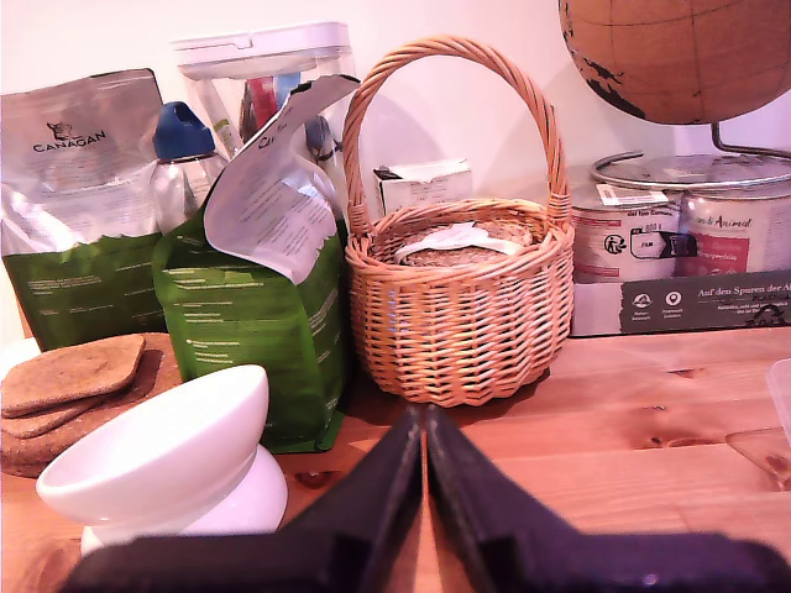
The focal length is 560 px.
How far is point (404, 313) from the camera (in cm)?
38.9
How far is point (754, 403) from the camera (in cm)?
38.8
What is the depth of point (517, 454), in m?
0.369
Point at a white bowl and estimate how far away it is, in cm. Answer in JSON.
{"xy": [172, 456], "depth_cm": 26.8}
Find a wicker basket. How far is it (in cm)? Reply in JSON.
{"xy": [457, 309], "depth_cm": 37.8}
